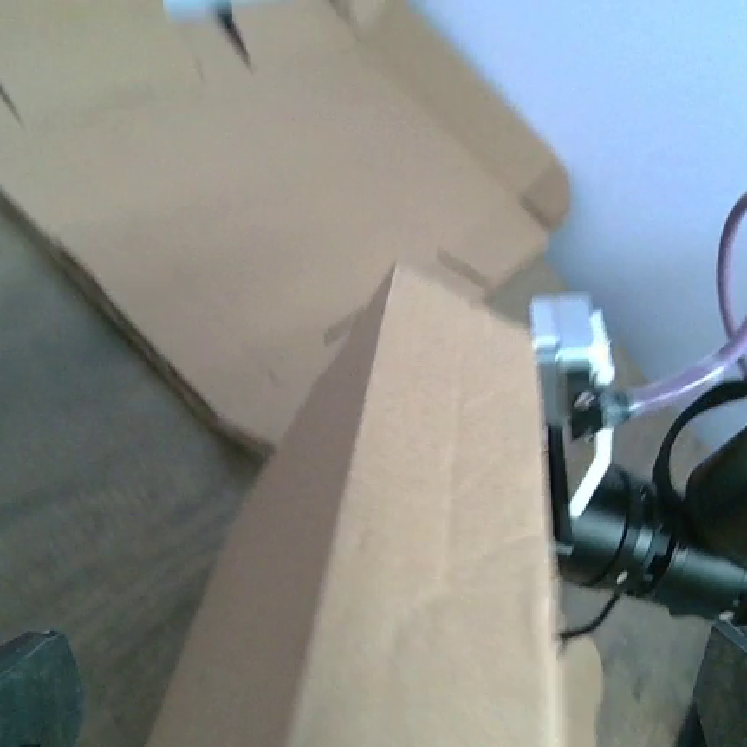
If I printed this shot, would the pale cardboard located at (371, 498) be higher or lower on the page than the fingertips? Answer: higher
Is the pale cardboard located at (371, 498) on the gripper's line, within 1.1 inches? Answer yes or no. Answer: yes
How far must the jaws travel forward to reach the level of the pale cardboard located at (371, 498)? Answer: 2.8 inches
